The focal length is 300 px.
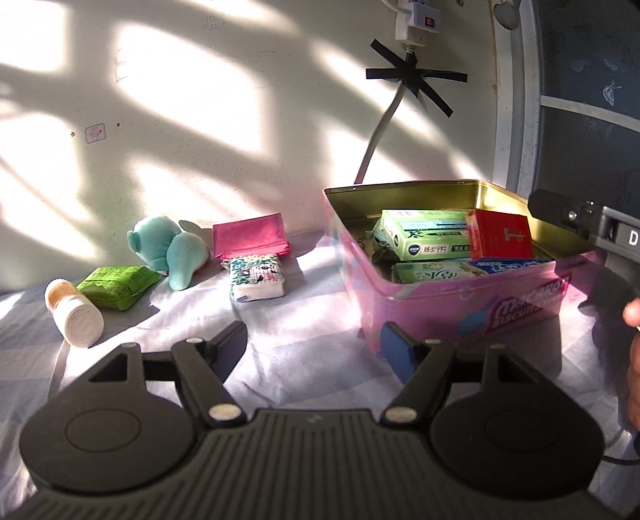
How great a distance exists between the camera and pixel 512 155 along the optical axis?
52.3cm

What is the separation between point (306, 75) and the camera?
0.381 meters

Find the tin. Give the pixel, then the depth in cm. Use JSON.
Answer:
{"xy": [472, 304], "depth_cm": 20.3}

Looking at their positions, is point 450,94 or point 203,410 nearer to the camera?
point 203,410

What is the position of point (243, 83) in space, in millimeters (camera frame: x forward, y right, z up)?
(360, -97, 243)

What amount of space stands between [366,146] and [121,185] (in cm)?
38.8

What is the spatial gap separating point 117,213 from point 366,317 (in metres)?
0.383

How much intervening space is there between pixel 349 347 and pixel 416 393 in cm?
18.0

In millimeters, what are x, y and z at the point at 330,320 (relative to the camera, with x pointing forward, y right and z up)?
(275, 16, -59)

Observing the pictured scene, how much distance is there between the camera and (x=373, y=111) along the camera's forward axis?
1.440ft

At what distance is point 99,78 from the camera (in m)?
0.279

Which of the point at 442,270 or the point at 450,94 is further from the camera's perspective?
the point at 450,94

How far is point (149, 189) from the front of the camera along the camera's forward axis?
0.382 metres

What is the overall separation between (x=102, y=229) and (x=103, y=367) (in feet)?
1.339

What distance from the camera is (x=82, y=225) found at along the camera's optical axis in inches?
14.27

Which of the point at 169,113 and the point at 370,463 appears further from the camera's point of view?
the point at 169,113

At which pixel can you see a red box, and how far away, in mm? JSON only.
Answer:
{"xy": [500, 236], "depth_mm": 284}

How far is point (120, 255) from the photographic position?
40.5 centimetres

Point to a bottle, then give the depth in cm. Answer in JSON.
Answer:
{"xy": [76, 312], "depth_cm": 22.7}

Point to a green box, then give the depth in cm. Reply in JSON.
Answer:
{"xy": [424, 236], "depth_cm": 30.4}

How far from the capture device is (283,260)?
397 millimetres

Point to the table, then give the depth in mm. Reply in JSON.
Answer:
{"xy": [304, 360], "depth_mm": 232}
